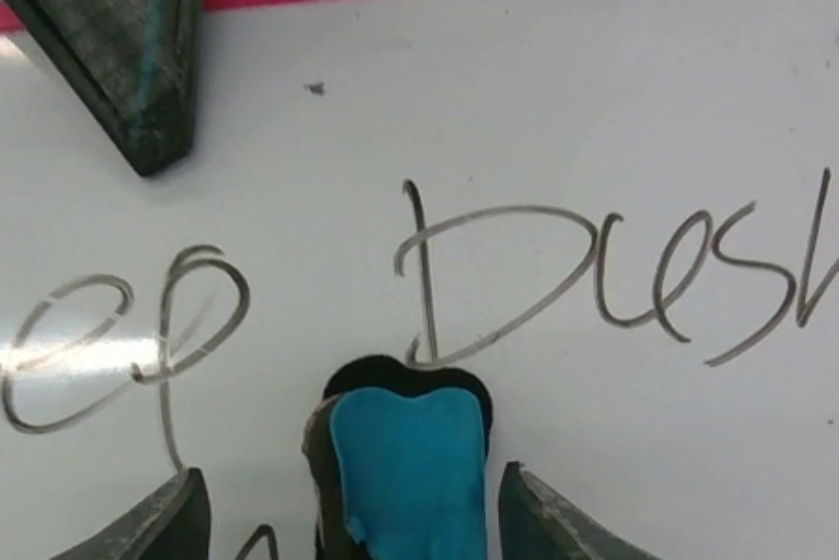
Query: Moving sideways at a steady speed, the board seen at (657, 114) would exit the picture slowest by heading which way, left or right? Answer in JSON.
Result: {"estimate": "left"}
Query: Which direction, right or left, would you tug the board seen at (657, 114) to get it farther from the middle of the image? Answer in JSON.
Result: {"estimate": "right"}
